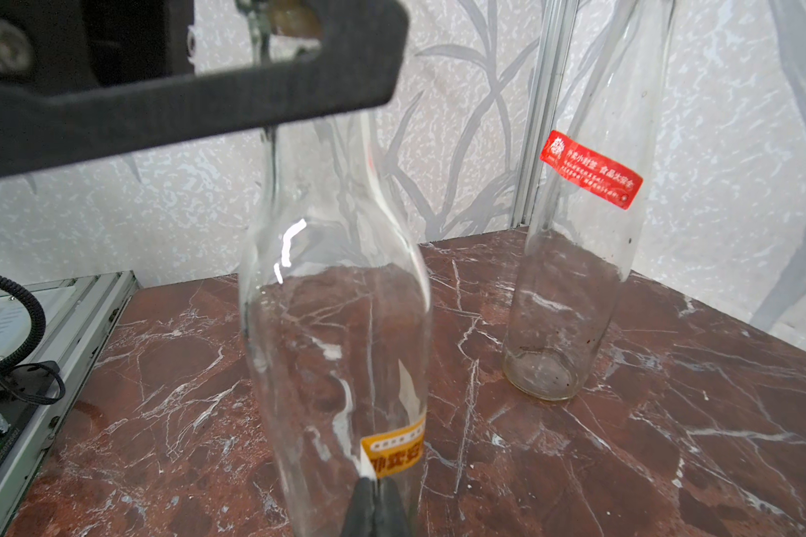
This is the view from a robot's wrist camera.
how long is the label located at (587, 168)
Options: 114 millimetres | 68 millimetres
68 millimetres
